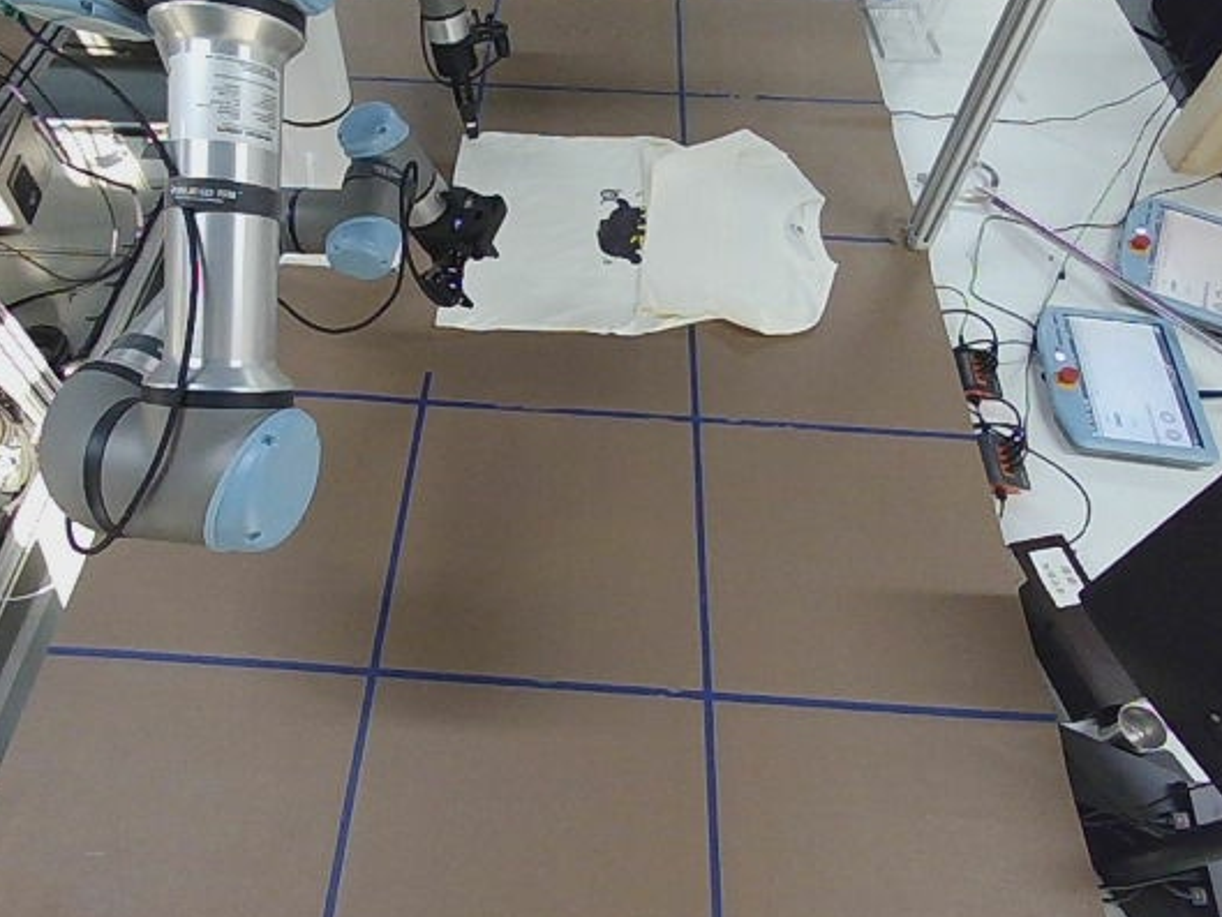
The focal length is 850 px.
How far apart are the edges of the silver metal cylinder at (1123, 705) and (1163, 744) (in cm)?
6.4
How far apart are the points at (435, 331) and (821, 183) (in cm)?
76.9
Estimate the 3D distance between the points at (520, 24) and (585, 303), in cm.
85.0
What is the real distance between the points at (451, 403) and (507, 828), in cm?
58.5
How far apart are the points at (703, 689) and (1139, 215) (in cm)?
133.0
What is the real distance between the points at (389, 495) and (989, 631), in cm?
78.4
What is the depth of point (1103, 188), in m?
1.68
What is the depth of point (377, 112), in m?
0.96
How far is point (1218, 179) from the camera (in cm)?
171.5
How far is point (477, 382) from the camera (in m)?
1.27
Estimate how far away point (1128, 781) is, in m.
1.01
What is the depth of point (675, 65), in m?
1.77
